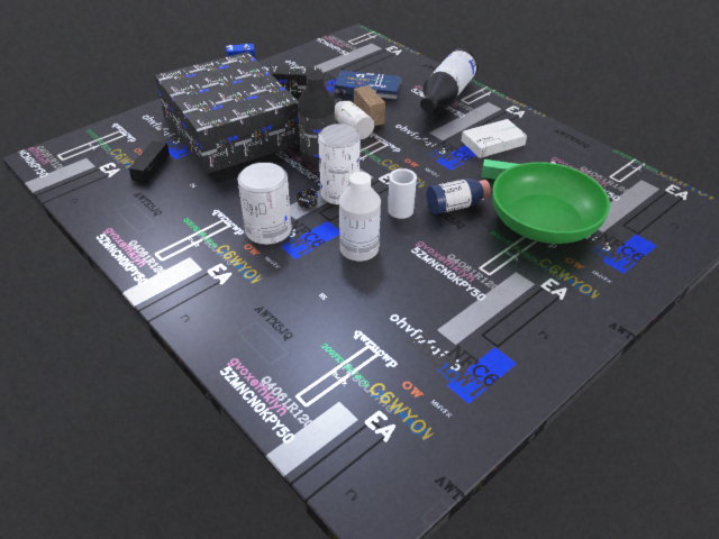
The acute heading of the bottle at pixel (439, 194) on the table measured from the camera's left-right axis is 20°.
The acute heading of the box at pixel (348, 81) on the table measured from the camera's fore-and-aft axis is 80°.
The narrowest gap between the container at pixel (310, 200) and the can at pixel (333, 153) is 0.8 centimeters.
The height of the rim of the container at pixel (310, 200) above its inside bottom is 1.1 centimeters.
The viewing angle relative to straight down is 46°.
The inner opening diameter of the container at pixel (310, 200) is 3.4 centimeters.
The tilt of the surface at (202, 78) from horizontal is 0°.
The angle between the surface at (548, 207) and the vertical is 90°.
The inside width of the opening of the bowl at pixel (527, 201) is 17.5 centimeters.
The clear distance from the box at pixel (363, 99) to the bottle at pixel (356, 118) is 0.8 centimeters.
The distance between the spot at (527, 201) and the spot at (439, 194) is 16.1 centimeters.
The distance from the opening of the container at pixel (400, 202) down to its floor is 6.5 centimeters.
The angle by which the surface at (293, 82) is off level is 90°.
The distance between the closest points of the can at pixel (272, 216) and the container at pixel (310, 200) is 4.1 centimeters.
